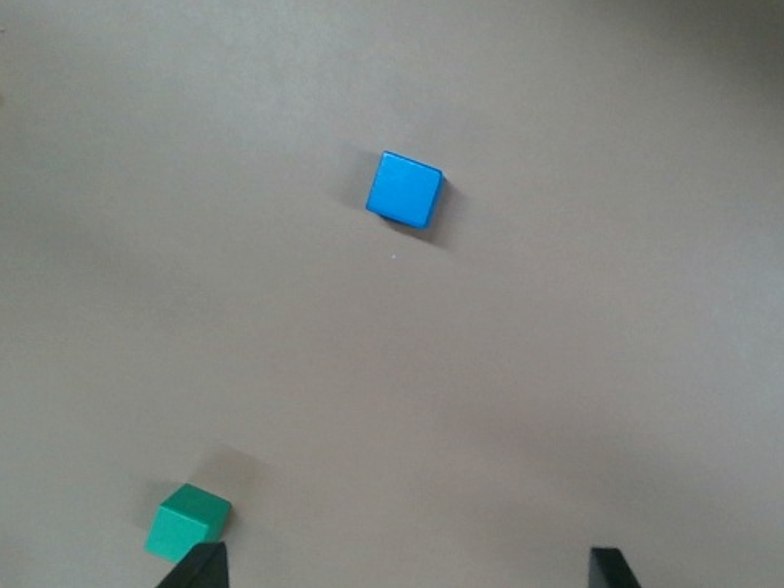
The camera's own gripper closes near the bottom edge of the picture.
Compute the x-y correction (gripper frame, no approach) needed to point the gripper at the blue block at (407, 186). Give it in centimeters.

left by 2.4 centimeters / up by 14.2 centimeters

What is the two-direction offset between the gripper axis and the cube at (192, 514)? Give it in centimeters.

left by 21.8 centimeters / down by 13.8 centimeters

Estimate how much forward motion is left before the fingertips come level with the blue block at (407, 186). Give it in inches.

around 13.6 inches

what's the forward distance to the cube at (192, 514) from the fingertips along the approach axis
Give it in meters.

around 0.363 meters

